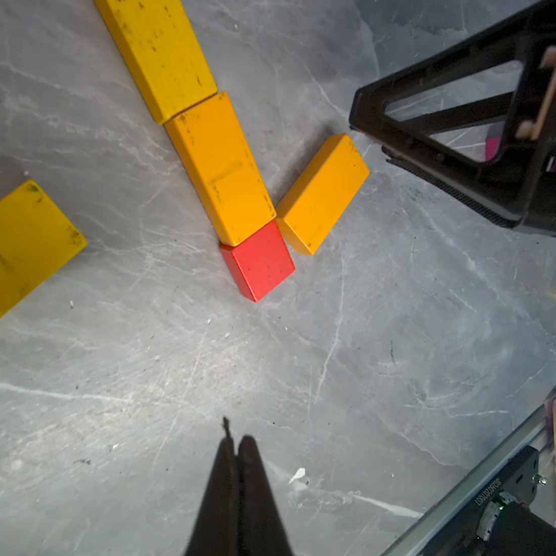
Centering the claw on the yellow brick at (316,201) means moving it 42 mm right and 32 mm up.
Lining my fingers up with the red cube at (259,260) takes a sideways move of 9 mm right.
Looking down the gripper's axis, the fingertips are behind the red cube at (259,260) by 94 mm.
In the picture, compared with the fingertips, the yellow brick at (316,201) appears higher.
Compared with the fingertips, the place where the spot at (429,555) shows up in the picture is lower.
